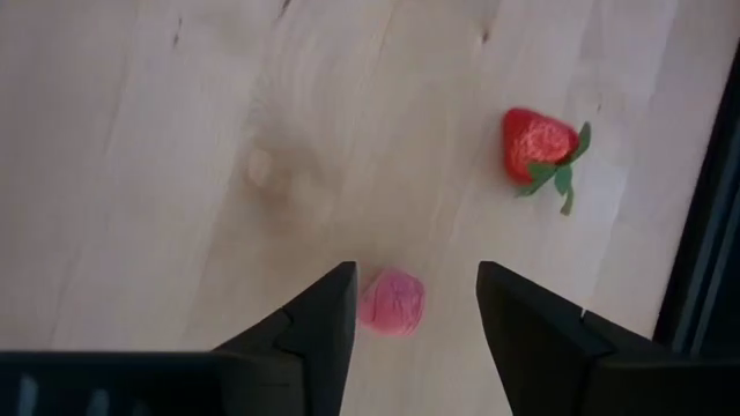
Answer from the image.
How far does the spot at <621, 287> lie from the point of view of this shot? 0.200 m or so.
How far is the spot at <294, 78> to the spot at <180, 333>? Roughly 0.115 m.
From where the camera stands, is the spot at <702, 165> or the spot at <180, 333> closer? I'd say the spot at <180, 333>.
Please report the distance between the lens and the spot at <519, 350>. About 0.073 m from the camera.
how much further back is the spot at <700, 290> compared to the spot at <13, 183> Just about 0.072 m.
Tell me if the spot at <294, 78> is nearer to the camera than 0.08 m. No.
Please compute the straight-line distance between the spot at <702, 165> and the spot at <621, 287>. Around 0.084 m, point to point.
